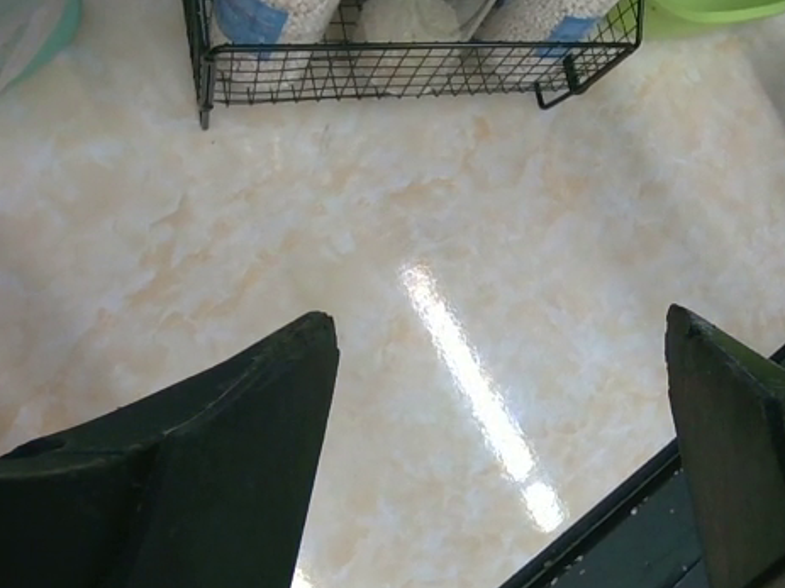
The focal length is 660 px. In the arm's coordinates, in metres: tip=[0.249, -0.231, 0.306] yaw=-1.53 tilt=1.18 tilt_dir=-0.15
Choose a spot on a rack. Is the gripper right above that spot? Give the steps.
Rack: pixel (333, 70)
Spot straight below the gripper: (311, 390)
Gap right in the image ≈ -0.004 m
Gap up in the image ≈ 0.204 m
Image right, in the arm's axes = (cos(yaw), sin(yaw)) = (cos(-1.53), sin(-1.53)) = (0.041, -0.999)
Image up, in the arm's axes = (-sin(yaw), cos(yaw)) = (0.999, 0.041)
Move = gap right · image right + gap up · image up = -0.004 · (0.041, -0.999) + 0.204 · (0.999, 0.041) = (0.204, 0.012) m
Target = tip + move = (0.249, -0.231) + (0.204, 0.012) = (0.453, -0.219) m
Distance to move = √(0.204² + 0.012²) = 0.204 m
Lined up (within 0.02 m)? 0.204 ≥ 0.02, so no
